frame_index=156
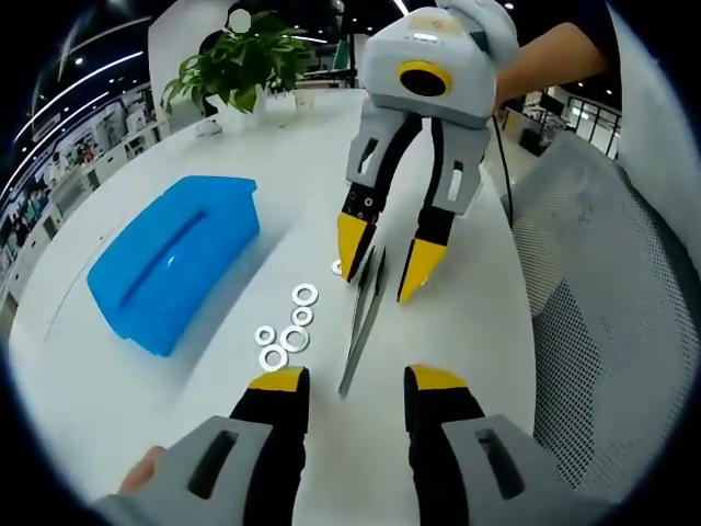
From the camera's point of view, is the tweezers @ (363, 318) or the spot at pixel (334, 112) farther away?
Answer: the spot at pixel (334, 112)
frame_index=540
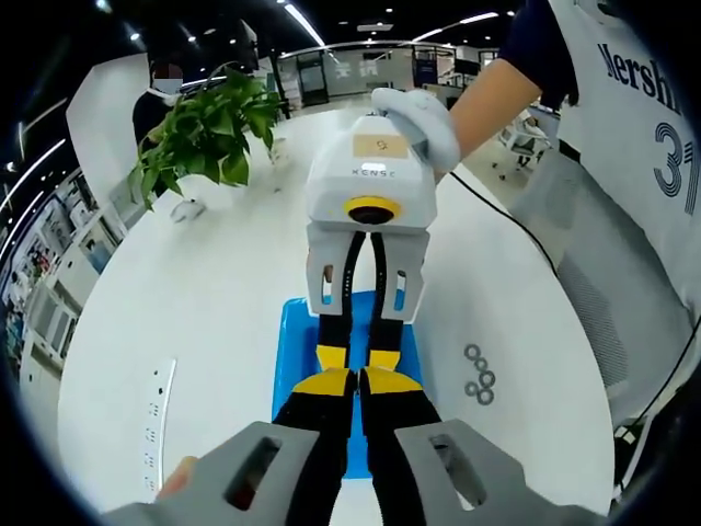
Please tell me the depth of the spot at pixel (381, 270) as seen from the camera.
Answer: 156 mm
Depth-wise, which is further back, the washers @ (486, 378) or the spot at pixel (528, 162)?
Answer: the spot at pixel (528, 162)
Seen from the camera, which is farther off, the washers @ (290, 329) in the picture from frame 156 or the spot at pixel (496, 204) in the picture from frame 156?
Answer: the spot at pixel (496, 204) in the picture from frame 156
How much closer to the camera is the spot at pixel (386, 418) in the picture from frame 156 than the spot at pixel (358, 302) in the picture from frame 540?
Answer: 120 mm
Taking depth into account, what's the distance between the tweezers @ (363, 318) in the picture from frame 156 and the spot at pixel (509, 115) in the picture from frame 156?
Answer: 5301 mm
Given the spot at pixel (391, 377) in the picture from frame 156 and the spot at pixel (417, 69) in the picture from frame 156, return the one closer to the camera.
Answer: the spot at pixel (417, 69) in the picture from frame 156
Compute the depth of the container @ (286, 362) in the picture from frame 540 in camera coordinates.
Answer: 188 mm
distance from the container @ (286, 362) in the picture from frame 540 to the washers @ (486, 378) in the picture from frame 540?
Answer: 201 mm
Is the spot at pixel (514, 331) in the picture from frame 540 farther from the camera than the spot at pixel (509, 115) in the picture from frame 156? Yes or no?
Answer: no
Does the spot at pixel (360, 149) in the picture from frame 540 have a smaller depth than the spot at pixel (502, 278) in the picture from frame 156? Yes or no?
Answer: yes
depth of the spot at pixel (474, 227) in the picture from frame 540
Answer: 349 mm
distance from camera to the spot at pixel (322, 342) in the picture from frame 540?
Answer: 149 mm
